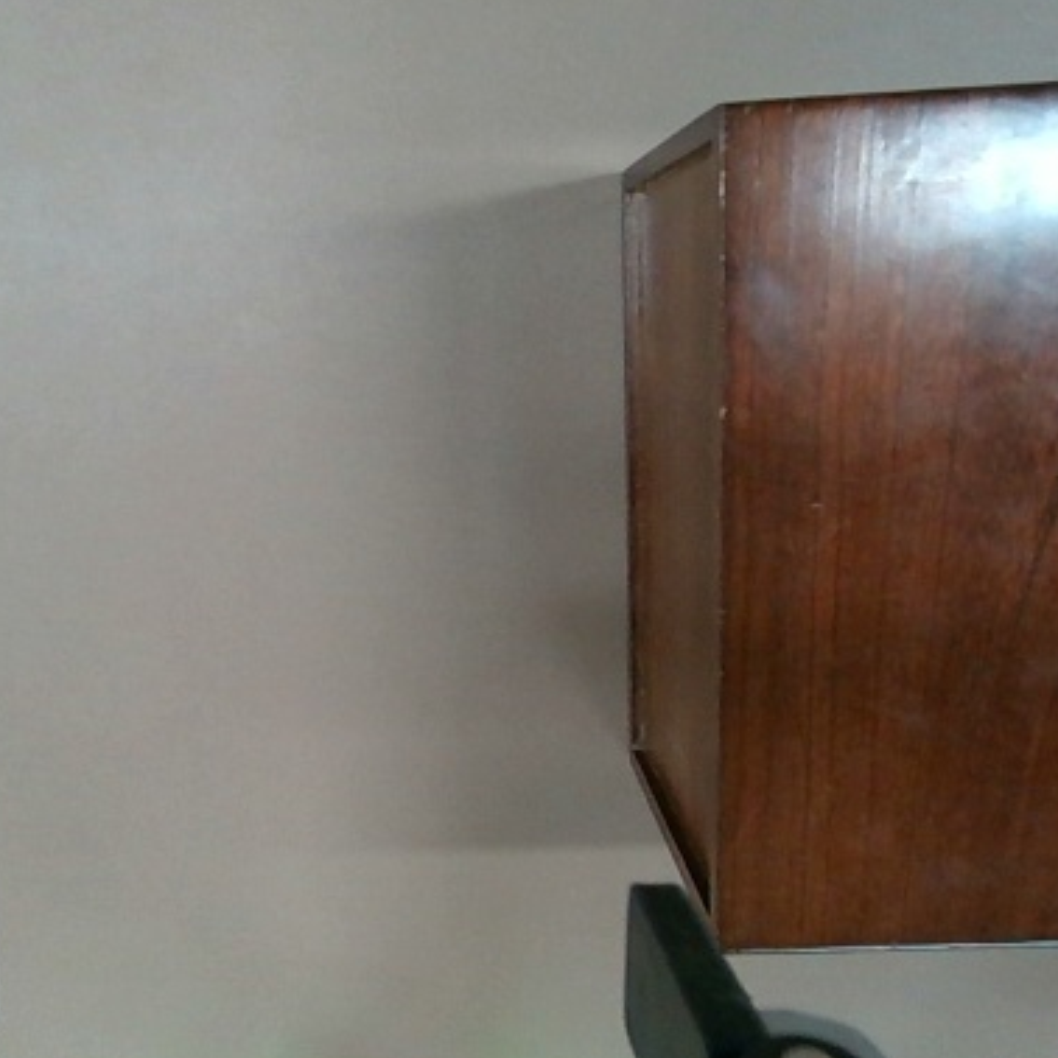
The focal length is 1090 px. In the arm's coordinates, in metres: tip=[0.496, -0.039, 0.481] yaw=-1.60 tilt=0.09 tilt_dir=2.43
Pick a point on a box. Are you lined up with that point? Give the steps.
Box: pixel (983, 519)
Spot straight below the gripper: (406, 504)
Error right in the picture: about 0.231 m
Error up in the picture: about 0.021 m
Picture right, in the arm's axes = (cos(yaw), sin(yaw)) = (cos(-1.60), sin(-1.60)) = (-0.029, -1.000)
Picture up, in the arm's axes = (-sin(yaw), cos(yaw)) = (1.000, -0.029)
Move = error right * picture right + error up * picture up = 0.231 * (-0.029, -1.000) + 0.021 * (1.000, -0.029) = (0.014, -0.232) m
Target = tip + move = (0.496, -0.039) + (0.014, -0.232) = (0.510, -0.271) m
Distance to move = sqrt(0.014^2 + (-0.232)^2) = 0.232 m
Lined up (within 0.02 m)? 0.232 >= 0.02, so no
